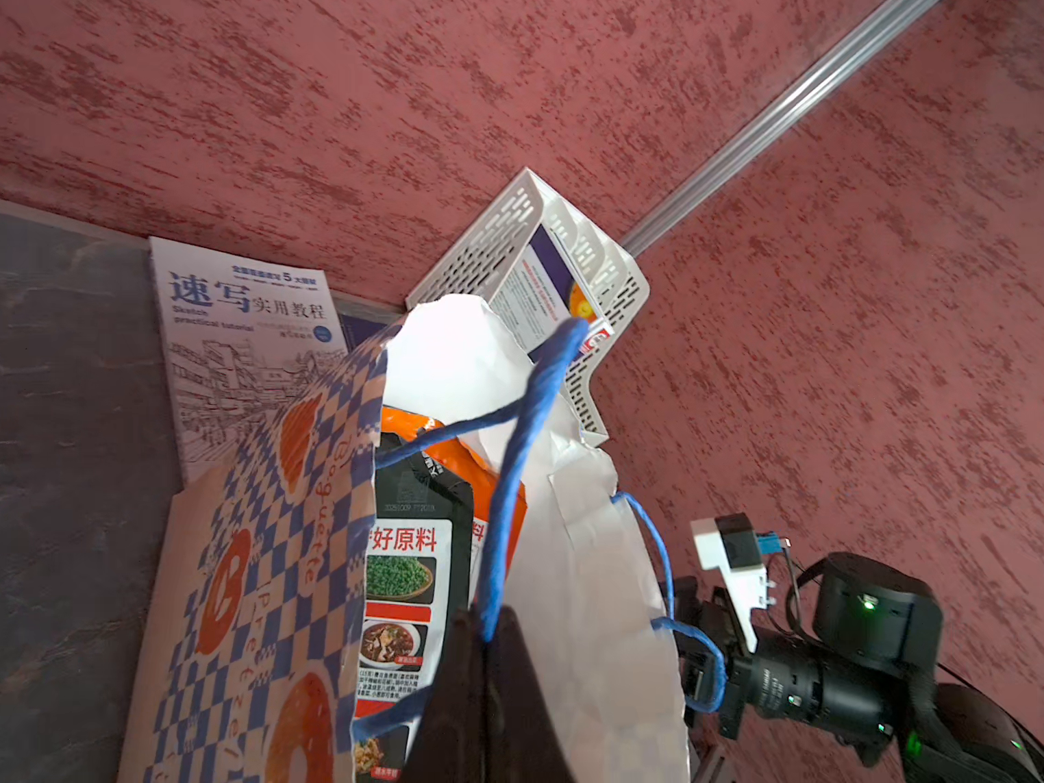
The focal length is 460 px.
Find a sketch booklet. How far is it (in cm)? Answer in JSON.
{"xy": [244, 346], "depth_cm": 47.4}
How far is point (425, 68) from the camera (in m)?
0.47
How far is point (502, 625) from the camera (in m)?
0.09
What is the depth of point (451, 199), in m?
0.62
